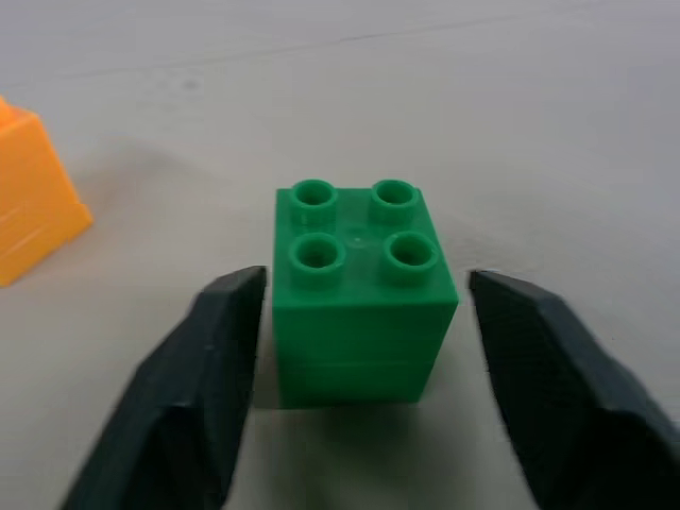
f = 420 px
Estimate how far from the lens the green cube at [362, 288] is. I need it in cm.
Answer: 7.7 cm
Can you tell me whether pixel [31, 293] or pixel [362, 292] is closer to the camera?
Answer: pixel [362, 292]
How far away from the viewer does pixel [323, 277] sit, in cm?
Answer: 7.5 cm
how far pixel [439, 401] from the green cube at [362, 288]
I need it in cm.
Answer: 4.1 cm
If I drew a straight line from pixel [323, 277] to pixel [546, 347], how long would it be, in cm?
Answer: 3.9 cm
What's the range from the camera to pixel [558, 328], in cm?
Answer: 6.8 cm
